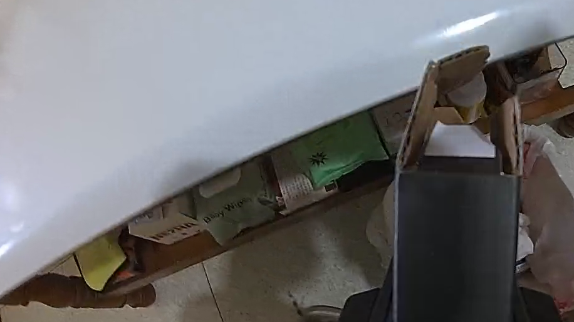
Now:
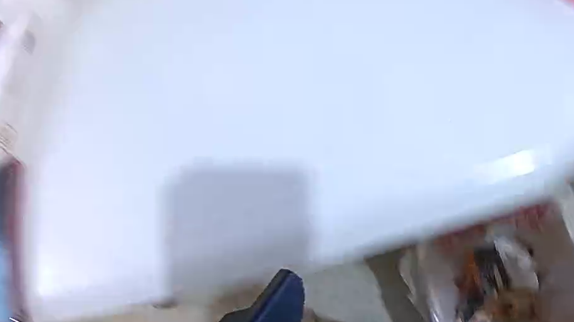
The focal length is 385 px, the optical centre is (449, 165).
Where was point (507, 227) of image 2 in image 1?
hidden
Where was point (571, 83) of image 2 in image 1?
out of view
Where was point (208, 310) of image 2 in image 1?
[187, 305]
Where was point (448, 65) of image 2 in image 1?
out of view
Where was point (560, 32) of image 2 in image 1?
out of view
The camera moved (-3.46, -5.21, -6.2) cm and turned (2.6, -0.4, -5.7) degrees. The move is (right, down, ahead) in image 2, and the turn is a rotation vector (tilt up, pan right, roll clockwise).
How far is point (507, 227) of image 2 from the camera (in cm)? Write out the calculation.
In image 1: hidden, so can't triangulate
Estimated depth: about 61.7 cm
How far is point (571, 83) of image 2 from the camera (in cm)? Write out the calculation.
In image 1: out of view, so can't triangulate
Estimated depth: about 24.5 cm
